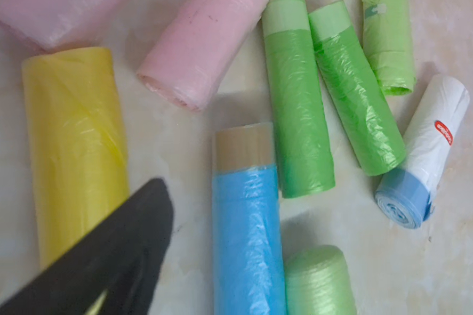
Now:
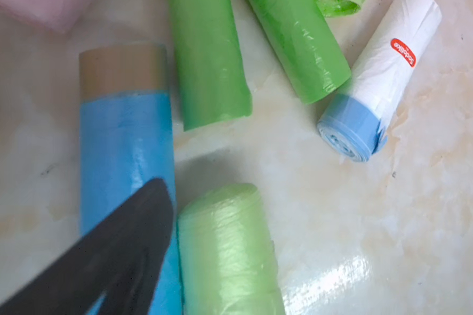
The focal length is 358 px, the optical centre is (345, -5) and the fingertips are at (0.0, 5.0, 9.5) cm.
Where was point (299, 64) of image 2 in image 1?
[368, 142]
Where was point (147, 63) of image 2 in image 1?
[266, 143]
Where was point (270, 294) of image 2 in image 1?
out of view
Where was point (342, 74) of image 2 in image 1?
[402, 152]
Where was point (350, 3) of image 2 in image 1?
[404, 89]
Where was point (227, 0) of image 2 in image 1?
[318, 87]
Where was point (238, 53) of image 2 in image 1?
[327, 134]
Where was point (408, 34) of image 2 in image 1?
[447, 116]
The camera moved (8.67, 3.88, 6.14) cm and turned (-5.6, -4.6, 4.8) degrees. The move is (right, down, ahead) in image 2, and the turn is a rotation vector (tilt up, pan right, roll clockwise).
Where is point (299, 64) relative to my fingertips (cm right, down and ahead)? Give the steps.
Same point in image 1: (368, 142)
Lens distortion: small
Corrected for the turn = (368, 142) rotated by (5.6, 4.6, -4.8) degrees = (406, 100)
Shift in x = 406 − 299 = 107 px
Pixels from centre = 406 − 345 = 61 px
Depth = (focal length × move right − pixels from centre × move ahead) ÷ shift = (358 × 8.67 − 61 × 6.14) ÷ 107 = (3103.86 − 374.54) ÷ 107 = 2729.32 ÷ 107 = 25.5 cm
Right of the camera ≈ -3.2 cm
Down from the camera ≈ 4.6 cm
Offset = (right, down, depth) − fingertips = (-3.2, 4.6, 25.5) − (0.0, 5.0, 9.5) = (-3.2, -0.4, 16.0) cm
Is that point where the fingertips would close? no
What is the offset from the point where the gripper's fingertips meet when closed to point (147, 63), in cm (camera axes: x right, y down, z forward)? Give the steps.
Same point in image 1: (266, 143)
Lens distortion: small
Corrected for the turn = (266, 143) rotated by (5.6, 4.6, -4.8) degrees = (308, 106)
Shift in x = 308 − 147 = 161 px
Pixels from centre = 308 − 345 = -37 px
Depth = (focal length × move right − pixels from centre × move ahead) ÷ shift = (358 × 8.67 − (-37) × 6.14) ÷ 161 = (3103.86 − (-227.18)) ÷ 161 = 3331.04 ÷ 161 = 20.7 cm
Right of the camera ≈ -11.4 cm
Down from the camera ≈ 3.7 cm
Offset = (right, down, depth) − fingertips = (-11.4, 3.7, 20.7) − (0.0, 5.0, 9.5) = (-11.4, -1.3, 11.2) cm
Is that point where the fingertips would close? no
